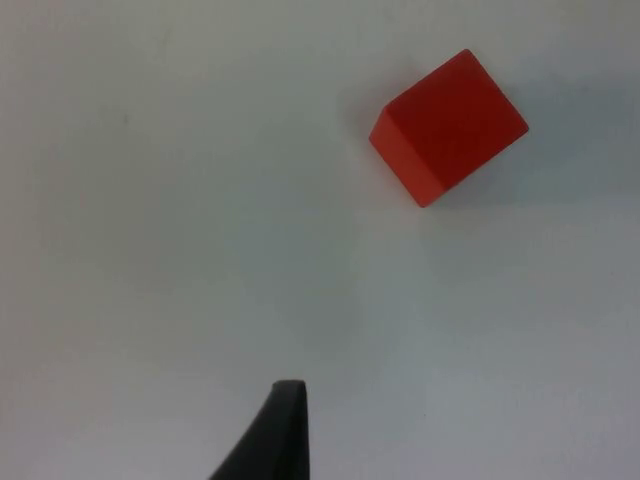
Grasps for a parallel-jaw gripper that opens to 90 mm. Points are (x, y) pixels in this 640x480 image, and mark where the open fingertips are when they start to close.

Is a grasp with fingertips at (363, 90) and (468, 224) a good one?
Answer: Yes

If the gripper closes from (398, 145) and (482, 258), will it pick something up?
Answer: No

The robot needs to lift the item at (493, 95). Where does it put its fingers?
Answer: [[380, 87], [494, 194]]

